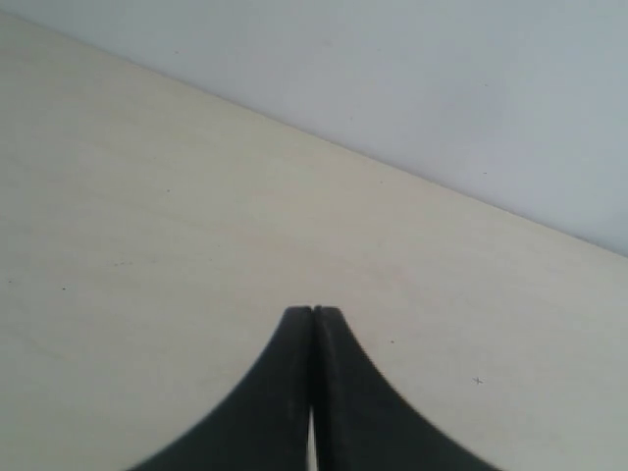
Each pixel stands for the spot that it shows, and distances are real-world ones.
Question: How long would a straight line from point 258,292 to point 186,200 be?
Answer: 12 cm

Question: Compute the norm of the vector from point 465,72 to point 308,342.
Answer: 66 cm

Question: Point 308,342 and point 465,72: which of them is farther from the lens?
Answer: point 465,72

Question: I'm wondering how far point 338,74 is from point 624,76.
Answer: 41 cm

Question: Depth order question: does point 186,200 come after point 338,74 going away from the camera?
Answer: no

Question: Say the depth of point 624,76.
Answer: 70 cm

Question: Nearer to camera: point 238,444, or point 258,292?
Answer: point 238,444

